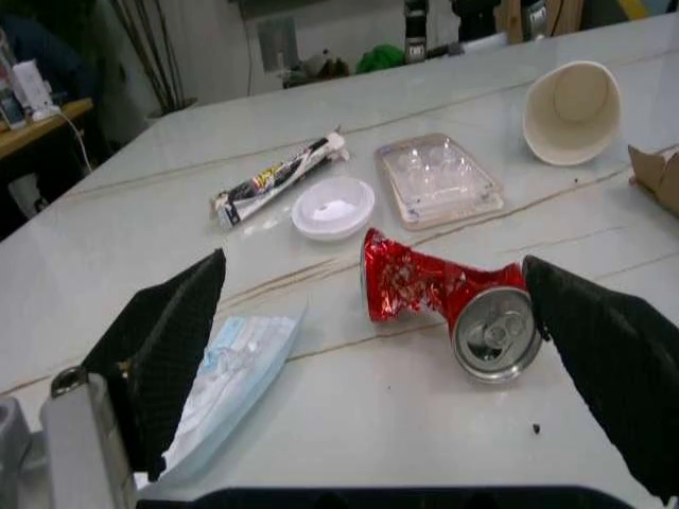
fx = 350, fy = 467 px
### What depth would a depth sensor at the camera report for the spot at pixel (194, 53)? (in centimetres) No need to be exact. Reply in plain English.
The depth at the spot at pixel (194, 53) is 248 cm.

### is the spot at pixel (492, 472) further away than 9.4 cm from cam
yes

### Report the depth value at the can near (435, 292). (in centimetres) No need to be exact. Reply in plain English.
Measured from the camera, the can near (435, 292) is 24 cm away.

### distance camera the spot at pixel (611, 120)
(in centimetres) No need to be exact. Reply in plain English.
In camera coordinates, the spot at pixel (611, 120) has a depth of 36 cm.

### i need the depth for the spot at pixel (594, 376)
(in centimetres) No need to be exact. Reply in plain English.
Along the camera's viewing axis, the spot at pixel (594, 376) is 8 cm out.

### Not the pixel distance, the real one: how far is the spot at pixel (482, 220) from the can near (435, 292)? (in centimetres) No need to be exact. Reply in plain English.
In the real scene, the spot at pixel (482, 220) and the can near (435, 292) are separated by 14 cm, point to point.

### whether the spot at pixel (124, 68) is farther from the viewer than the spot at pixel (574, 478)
yes

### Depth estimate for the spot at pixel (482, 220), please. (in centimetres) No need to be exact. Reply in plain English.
Looking through the camera, the spot at pixel (482, 220) is about 35 cm away.

